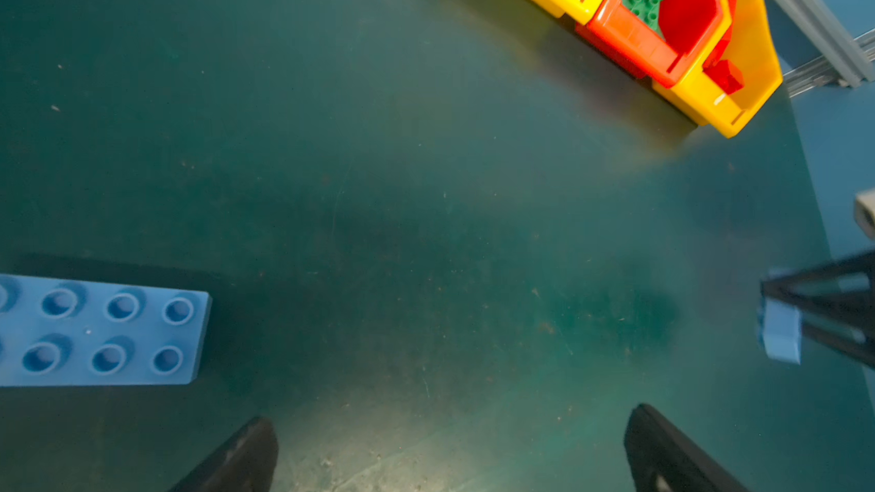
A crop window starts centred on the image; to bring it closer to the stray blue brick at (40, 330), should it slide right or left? left
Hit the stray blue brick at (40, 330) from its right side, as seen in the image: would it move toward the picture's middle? no
